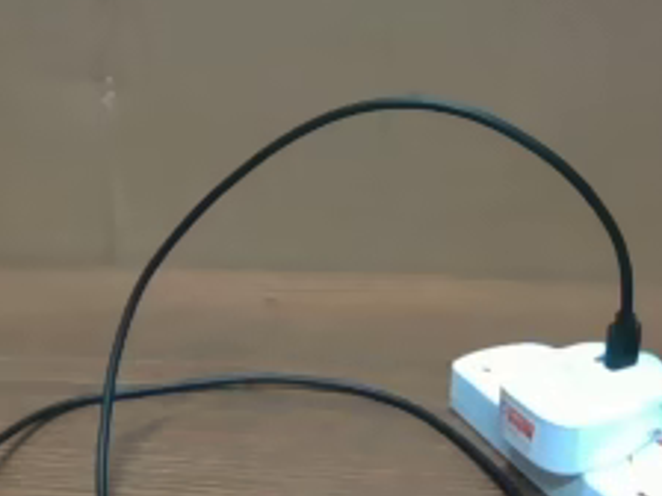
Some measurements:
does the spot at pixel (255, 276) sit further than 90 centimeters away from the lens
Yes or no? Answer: no
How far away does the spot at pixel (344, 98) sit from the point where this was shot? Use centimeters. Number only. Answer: 60.1
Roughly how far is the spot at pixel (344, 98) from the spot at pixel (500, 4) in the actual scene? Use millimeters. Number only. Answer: 106
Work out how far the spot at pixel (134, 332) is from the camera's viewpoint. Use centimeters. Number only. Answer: 55.3
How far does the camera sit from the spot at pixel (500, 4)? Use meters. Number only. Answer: 0.577
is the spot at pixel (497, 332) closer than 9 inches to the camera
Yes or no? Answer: no
